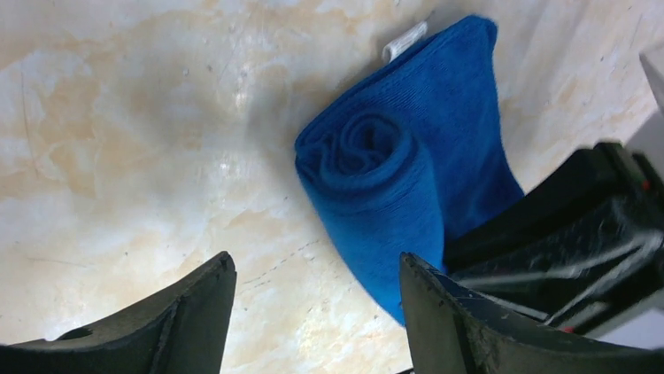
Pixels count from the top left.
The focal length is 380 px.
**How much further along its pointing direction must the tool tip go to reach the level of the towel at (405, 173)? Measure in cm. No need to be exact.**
4 centimeters

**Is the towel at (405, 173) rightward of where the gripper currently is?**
yes

